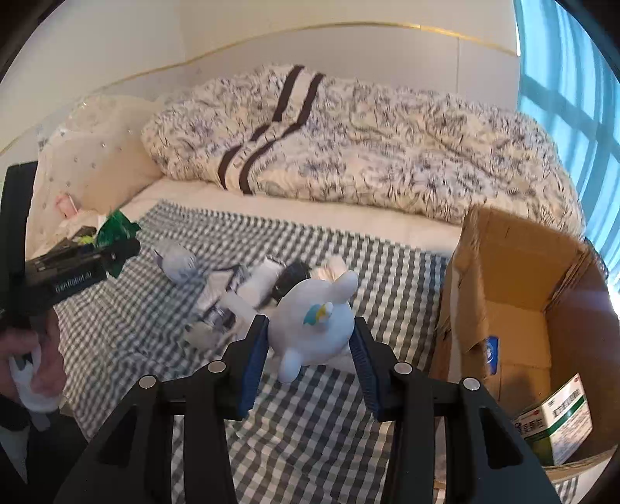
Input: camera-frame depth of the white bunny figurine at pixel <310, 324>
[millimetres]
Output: about 92 millimetres
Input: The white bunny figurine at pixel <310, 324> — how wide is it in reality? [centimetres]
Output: about 3.9 centimetres
